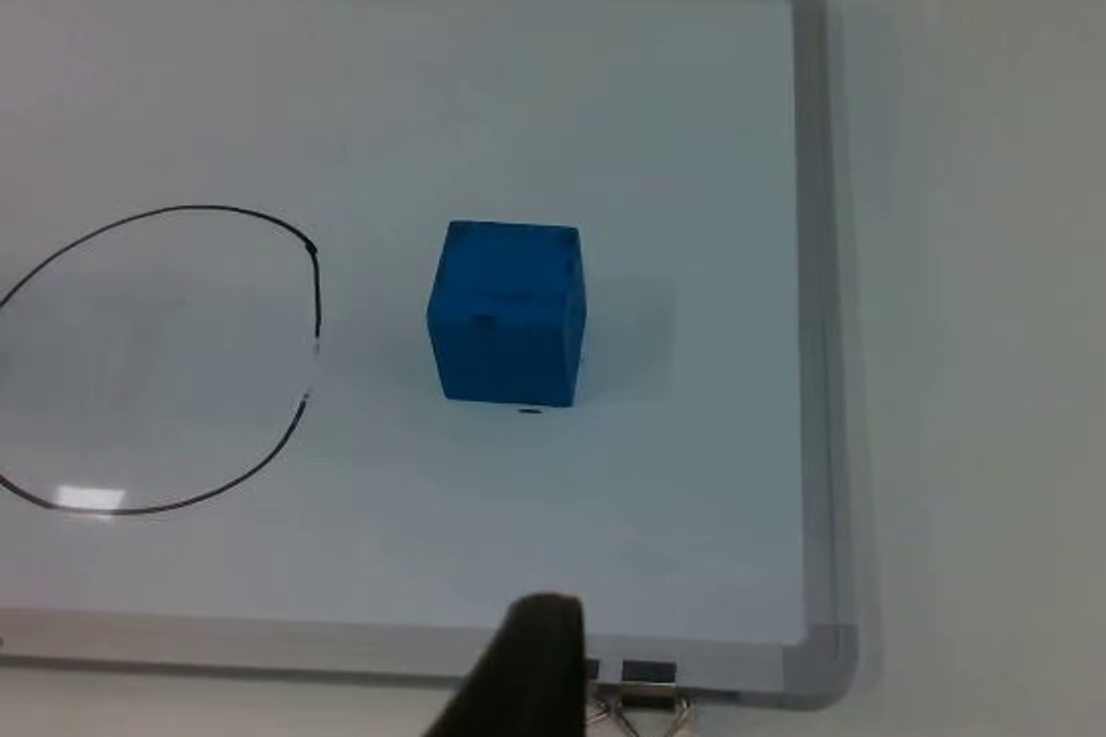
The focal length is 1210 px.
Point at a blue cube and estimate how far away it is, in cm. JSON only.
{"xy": [508, 298], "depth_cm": 42.8}
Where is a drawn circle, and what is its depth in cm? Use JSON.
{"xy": [162, 338], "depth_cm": 49.2}
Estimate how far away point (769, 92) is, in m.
0.573
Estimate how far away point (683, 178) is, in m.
0.538
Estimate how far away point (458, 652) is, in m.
0.401
